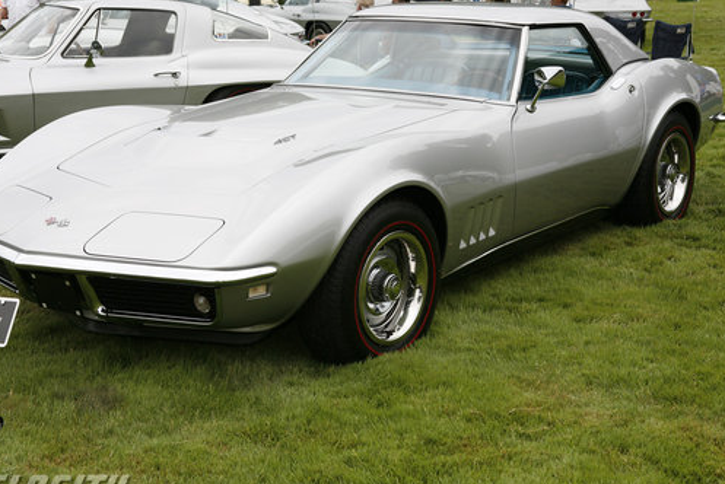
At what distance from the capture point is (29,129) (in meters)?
6.83

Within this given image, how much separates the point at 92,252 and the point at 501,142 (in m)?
2.00

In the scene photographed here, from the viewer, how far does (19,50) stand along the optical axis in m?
7.18

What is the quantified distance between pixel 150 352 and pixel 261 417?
0.81 meters

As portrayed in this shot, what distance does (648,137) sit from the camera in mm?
5476

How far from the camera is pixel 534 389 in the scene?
3611 mm

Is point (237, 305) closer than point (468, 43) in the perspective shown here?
Yes

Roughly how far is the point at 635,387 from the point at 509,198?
1168 mm

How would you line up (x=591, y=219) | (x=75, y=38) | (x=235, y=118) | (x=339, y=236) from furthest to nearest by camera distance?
(x=75, y=38), (x=591, y=219), (x=235, y=118), (x=339, y=236)

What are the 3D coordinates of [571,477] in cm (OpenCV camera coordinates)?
(66, 74, 296)

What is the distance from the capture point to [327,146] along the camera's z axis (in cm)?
387

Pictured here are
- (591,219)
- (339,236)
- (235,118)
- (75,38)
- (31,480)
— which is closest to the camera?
(31,480)

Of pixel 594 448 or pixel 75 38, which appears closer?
pixel 594 448

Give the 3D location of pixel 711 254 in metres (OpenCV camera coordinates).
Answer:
(1.98, 0.07, 5.35)

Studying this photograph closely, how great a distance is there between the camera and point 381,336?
3890mm

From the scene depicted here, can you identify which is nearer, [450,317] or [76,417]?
[76,417]

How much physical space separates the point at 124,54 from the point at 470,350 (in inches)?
176

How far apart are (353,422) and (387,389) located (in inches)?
11.1

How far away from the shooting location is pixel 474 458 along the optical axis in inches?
121

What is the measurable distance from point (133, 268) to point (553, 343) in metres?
1.86

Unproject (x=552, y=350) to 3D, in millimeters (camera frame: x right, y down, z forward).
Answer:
(804, 461, 3973)

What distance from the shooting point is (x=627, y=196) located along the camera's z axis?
566cm

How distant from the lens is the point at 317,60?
5202mm
